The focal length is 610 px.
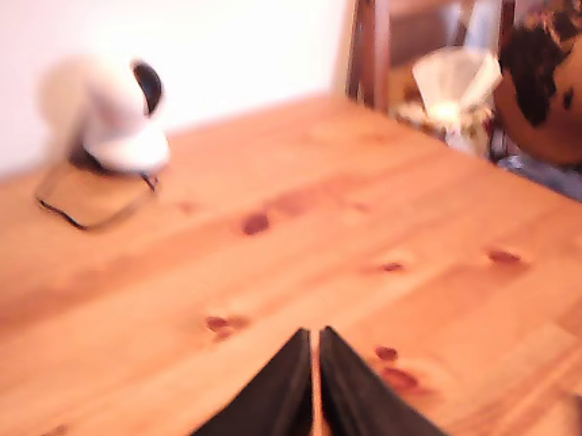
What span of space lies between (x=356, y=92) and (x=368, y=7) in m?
0.136

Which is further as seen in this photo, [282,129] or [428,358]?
[282,129]

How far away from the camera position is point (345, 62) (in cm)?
92.6

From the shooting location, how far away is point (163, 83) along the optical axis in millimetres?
738

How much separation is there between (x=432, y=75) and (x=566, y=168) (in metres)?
0.248

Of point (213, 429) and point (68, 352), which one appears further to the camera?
point (68, 352)

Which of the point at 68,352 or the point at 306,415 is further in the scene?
the point at 68,352

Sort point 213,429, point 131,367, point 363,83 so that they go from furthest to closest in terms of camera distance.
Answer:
point 363,83, point 131,367, point 213,429

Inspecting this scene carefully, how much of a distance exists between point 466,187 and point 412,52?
0.393 metres

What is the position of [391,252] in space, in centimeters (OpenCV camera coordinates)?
(9.6, 3.3, 58.1)

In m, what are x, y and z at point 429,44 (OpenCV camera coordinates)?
(0.234, -0.294, 1.033)

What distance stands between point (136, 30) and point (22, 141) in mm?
173

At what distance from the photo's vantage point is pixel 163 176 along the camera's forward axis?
0.681m

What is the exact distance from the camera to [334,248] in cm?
58.0

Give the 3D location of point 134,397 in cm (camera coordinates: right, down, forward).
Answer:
(-10.6, 12.2, 41.7)

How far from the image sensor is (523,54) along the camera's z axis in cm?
89.1

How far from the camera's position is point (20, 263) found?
53.3 cm

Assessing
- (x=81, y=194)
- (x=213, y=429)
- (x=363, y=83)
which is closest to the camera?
(x=213, y=429)

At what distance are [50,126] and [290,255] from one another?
31.4 cm

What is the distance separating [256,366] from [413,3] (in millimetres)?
680

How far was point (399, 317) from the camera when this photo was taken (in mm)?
501

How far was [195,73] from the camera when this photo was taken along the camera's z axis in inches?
30.06

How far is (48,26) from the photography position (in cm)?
62.4
